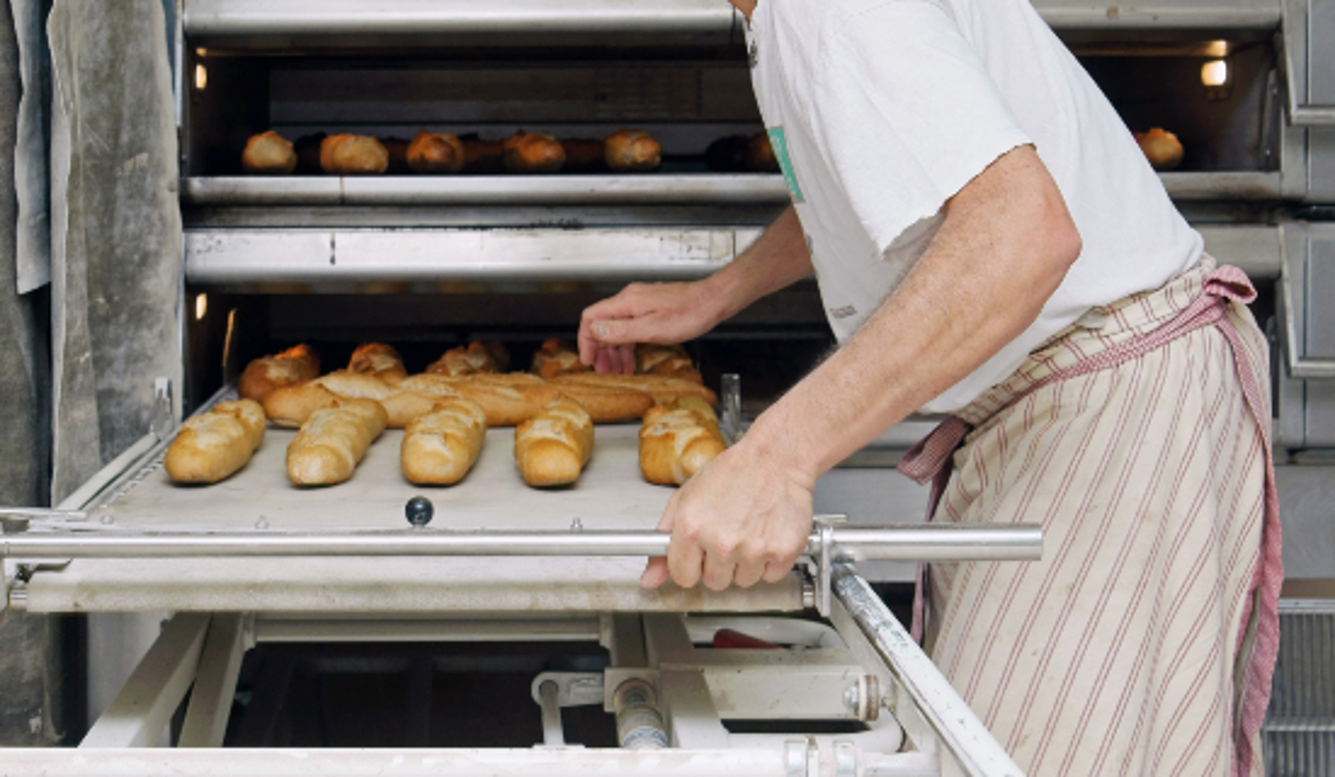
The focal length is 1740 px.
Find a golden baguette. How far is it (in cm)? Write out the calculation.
Location: (639, 384)
Endpoints: (554, 377), (717, 396)
Apparent size = √((717 - 554)² + (396 - 377)²) = 164 px
True size ≈ 15.1 cm
Depth = focal length × true size / apparent size = 1740 × 15.1 / 164 = 160.2 cm
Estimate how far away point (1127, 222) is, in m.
1.185
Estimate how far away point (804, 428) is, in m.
0.952
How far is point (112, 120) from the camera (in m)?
1.405
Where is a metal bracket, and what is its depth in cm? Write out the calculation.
Location: (826, 559)
Endpoints: (821, 615), (828, 515)
Apparent size = √((828 - 821)² + (615 - 515)²) = 100 px
True size ≈ 5.6 cm
Depth = focal length × true size / apparent size = 1740 × 5.6 / 100 = 97.4 cm
